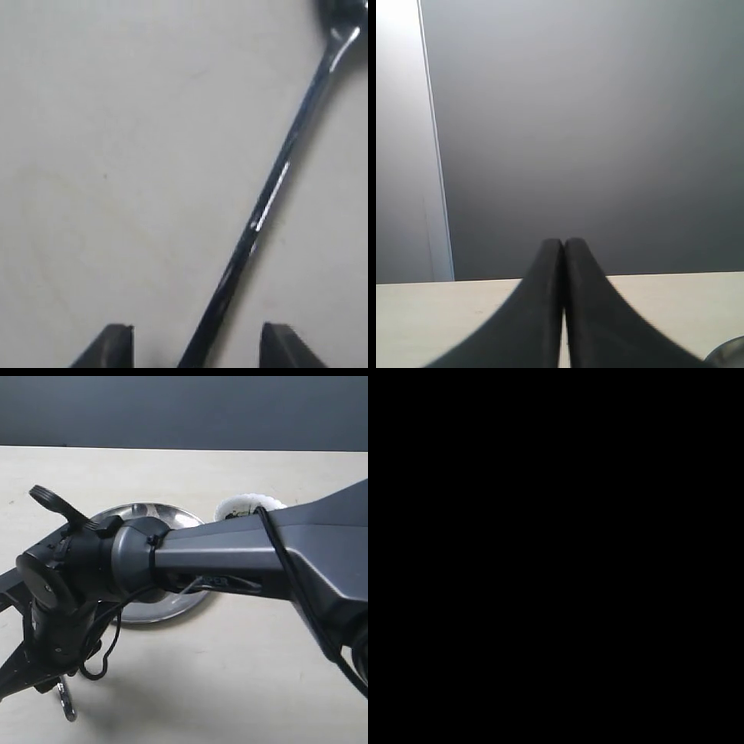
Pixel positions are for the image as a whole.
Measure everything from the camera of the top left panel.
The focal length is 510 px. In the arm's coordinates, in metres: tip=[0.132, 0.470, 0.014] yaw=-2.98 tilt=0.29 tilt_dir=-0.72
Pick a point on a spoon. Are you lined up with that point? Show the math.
Spoon: pixel (255, 228)
Going straight down, the gripper lands at: (209, 333)
Error right in the picture ≈ 0.011 m
Error up in the picture ≈ 0.030 m
Picture right, in the arm's axes = (cos(yaw), sin(yaw)) = (cos(-2.98), sin(-2.98)) = (-0.987, -0.161)
Picture up, in the arm's axes = (-sin(yaw), cos(yaw)) = (0.161, -0.987)
Move = error right · picture right + error up · picture up = 0.011 · (-0.987, -0.161) + 0.030 · (0.161, -0.987) = (-0.006, -0.031) m
Target = tip + move = (0.132, 0.470) + (-0.006, -0.031) = (0.126, 0.439) m
Distance to move = √((-0.006)² + (-0.031)²) = 0.032 m
Lined up (within 0.02 m)? 0.032 ≥ 0.02, so no
